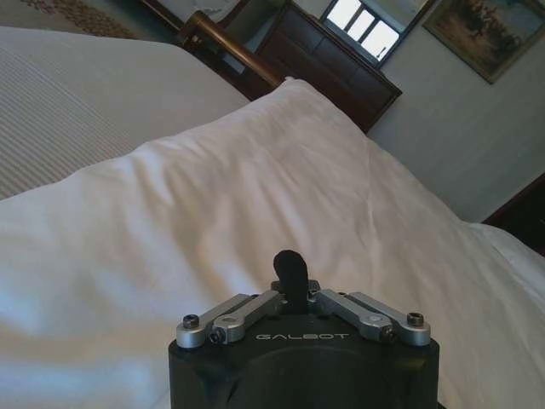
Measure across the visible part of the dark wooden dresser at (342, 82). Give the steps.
Physical size ≈ 113.3 cm
Endpoints: (272, 25), (382, 114)
Size in the image = √((382 - 272)² + (114 - 25)²) = 141 px
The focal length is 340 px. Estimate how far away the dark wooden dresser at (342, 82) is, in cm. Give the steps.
Distance from the camera = focal length × physical size / size in the image = 340 × 113.3 / 141 = 273.2 cm
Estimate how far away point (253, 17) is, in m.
2.671
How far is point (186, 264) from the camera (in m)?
0.237
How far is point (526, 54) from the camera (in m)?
2.797
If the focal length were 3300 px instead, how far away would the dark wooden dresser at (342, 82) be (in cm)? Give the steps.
Distance from the camera = focal length × physical size / size in the image = 3300 × 113.3 / 141 = 2651.7 cm
